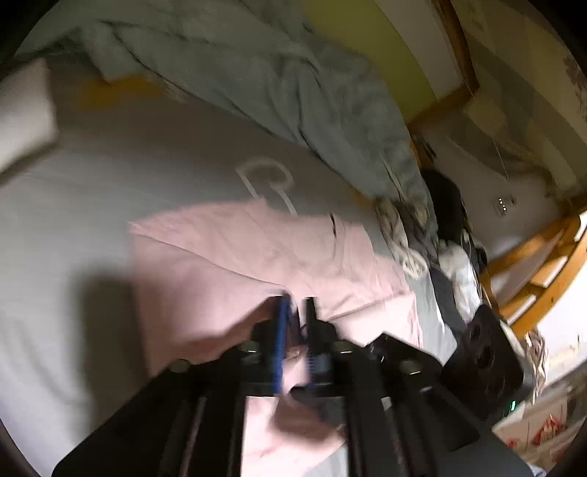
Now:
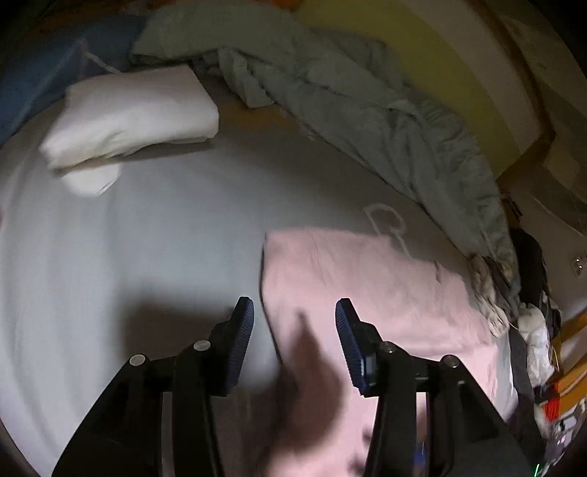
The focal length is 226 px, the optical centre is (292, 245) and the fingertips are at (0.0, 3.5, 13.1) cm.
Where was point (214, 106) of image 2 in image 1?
[45, 107]
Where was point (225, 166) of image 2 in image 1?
[67, 168]
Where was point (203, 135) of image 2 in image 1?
[40, 142]
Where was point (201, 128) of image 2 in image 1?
[35, 138]
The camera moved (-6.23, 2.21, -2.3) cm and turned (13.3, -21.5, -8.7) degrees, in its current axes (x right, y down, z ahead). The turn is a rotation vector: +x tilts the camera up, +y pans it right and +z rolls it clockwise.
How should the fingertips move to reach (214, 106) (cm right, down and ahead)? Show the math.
Match in image 1: (45, 107)
Lens distortion: too large to triangulate
Depth ~ 18.6 cm
Right of the camera ~ -7.8 cm
Down from the camera ~ -13.9 cm
Offset = (right, down, depth) - fingertips = (-7.8, -13.9, 18.6) - (0.0, 3.5, 13.1) = (-7.8, -17.4, 5.5) cm
Is that point where the fingertips would close? no
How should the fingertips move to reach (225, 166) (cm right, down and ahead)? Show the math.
Match in image 1: (67, 168)
Lens distortion: too large to triangulate
Depth ~ 22.1 cm
Right of the camera ~ -7.0 cm
Down from the camera ~ -8.2 cm
Offset = (right, down, depth) - fingertips = (-7.0, -8.2, 22.1) - (0.0, 3.5, 13.1) = (-7.0, -11.7, 9.0) cm
Is that point where the fingertips would close? no
